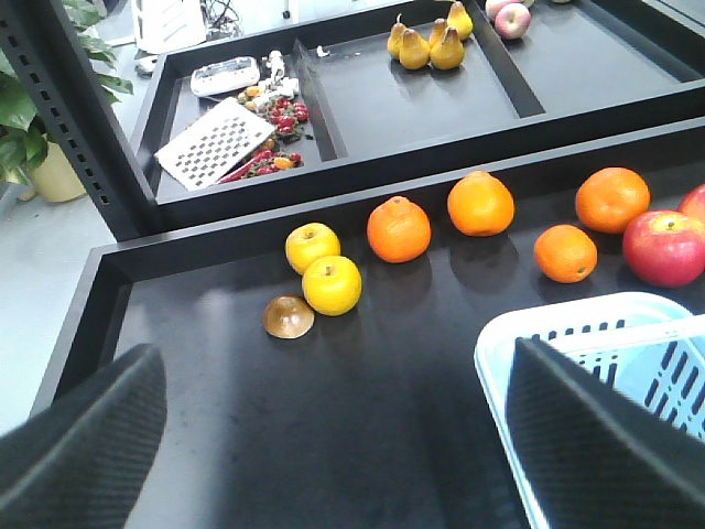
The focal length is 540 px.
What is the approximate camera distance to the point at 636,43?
3.885ft

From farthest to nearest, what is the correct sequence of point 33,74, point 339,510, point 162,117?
point 162,117 > point 33,74 > point 339,510

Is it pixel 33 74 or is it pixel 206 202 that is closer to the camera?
pixel 33 74

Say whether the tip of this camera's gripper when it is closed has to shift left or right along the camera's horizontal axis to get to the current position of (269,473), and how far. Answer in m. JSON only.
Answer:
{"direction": "left", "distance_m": 0.076}

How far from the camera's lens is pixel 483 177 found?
0.782m

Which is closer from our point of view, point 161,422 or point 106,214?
point 161,422

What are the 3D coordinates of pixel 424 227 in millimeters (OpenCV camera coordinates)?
(120, -21, 771)

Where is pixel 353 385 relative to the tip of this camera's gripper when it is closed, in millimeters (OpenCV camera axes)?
(16, 143, 540)

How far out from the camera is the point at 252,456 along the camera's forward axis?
611 mm

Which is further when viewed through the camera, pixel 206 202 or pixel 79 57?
pixel 206 202

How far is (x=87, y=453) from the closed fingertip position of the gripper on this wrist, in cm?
5.3

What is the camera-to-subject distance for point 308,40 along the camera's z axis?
1440 mm

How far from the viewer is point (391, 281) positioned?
77.9cm

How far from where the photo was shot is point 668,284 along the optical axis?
2.180 ft

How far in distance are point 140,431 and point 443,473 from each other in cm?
52.3

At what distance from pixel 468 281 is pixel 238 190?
40.7cm

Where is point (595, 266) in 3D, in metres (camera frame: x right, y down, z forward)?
(0.329, 0.030, 0.707)

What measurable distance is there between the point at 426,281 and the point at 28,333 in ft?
5.007

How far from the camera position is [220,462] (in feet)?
2.010

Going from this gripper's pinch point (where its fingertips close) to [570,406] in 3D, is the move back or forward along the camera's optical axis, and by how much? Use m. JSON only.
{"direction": "back", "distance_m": 0.026}

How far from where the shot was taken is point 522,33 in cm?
126.9

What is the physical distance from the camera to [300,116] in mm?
1175

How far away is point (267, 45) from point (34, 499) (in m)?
1.473

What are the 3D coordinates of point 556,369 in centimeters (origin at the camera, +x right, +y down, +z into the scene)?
(4.0, 2.4, 10.2)

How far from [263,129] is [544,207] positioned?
55.5cm

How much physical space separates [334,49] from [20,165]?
1.352m

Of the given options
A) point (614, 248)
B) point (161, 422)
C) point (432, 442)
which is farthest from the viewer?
point (614, 248)
